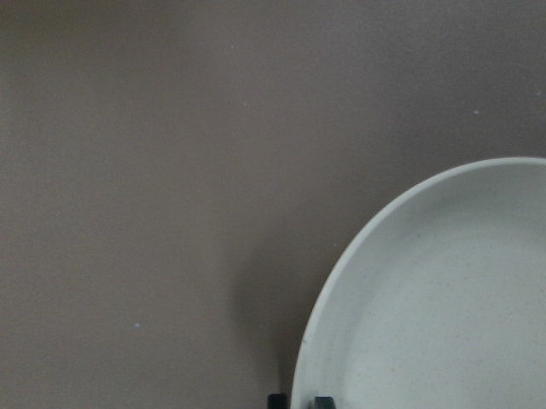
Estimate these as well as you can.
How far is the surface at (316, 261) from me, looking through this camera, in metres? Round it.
I'd estimate 0.17 m.

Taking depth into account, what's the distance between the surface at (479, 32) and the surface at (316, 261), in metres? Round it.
Best guess: 0.14 m.

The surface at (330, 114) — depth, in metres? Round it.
I'd estimate 0.19 m.

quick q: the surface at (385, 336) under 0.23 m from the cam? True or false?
True

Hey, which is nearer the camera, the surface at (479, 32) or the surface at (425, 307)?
The closer one is the surface at (425, 307).

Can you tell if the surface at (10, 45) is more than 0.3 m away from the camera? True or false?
False

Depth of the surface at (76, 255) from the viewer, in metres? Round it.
Roughly 0.17 m.

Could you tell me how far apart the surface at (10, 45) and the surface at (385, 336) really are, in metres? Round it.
I get 0.21 m.

